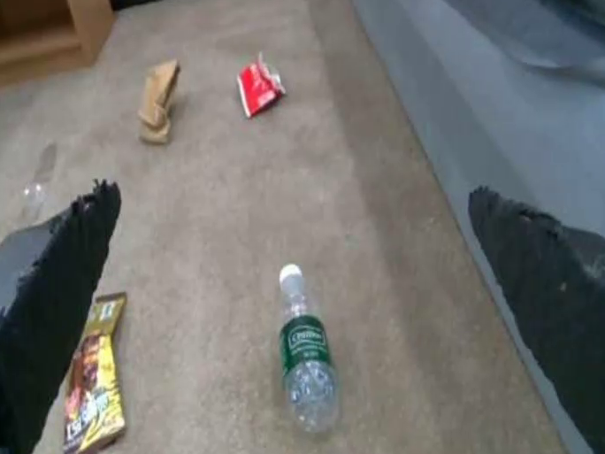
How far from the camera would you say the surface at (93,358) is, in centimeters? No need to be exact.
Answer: ~57 cm.
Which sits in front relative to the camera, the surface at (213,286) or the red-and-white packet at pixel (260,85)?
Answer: The surface at (213,286).
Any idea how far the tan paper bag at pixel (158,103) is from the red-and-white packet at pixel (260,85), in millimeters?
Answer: ~236 mm.
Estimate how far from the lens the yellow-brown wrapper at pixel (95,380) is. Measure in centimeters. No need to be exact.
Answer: ~55 cm.
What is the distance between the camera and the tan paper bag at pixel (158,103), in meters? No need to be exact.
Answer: ~0.92 m.
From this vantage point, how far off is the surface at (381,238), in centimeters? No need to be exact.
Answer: ~69 cm.
